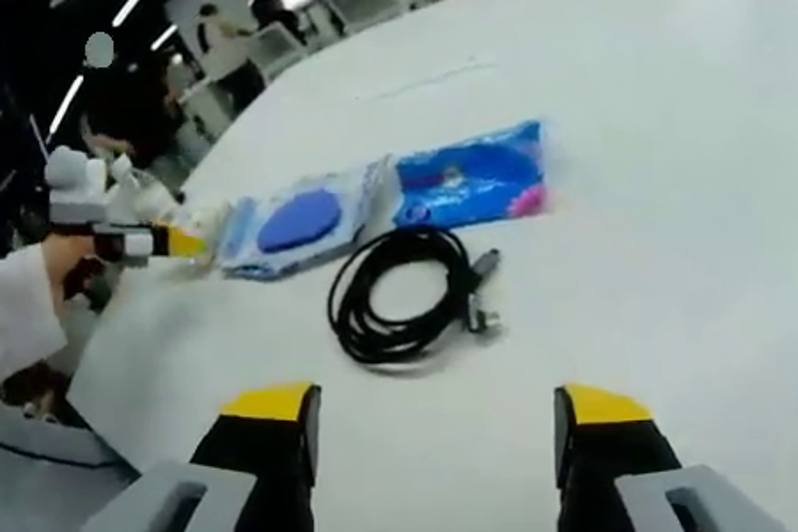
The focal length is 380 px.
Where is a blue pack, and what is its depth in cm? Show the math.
Position in the image: (477, 179)
Opposite edges: (402, 187), (542, 166)
Size in the image = √((542 − 402)² + (187 − 166)²) = 142 px
True size ≈ 11.8 cm
Distance = focal length × true size / size in the image = 380 × 11.8 / 142 = 31.6 cm
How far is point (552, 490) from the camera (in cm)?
13.3
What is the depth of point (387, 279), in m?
0.278
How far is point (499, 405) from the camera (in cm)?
17.8
